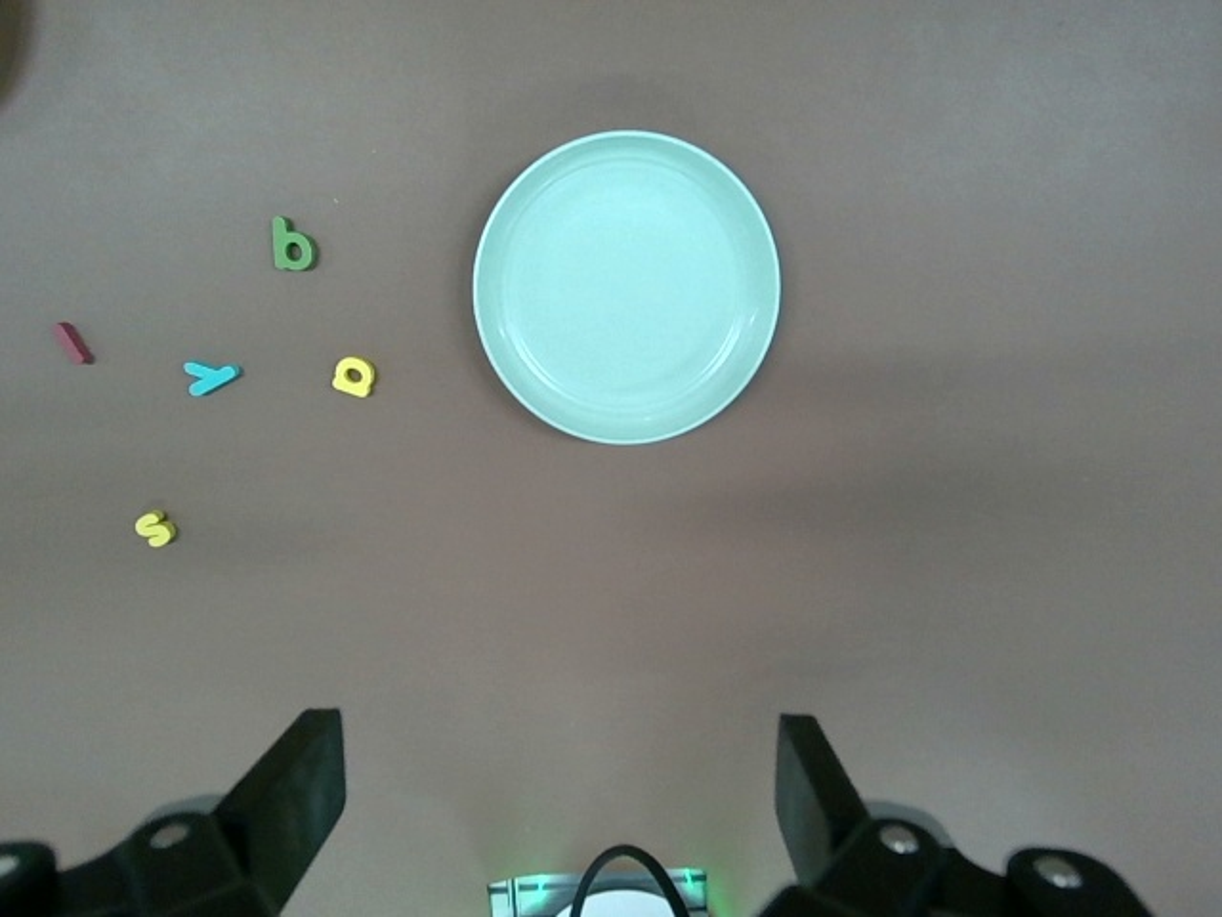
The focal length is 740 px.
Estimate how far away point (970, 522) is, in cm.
56.8
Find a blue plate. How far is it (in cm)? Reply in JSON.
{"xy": [631, 268], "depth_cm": 49.0}
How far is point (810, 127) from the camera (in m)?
0.472
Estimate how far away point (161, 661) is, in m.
0.571
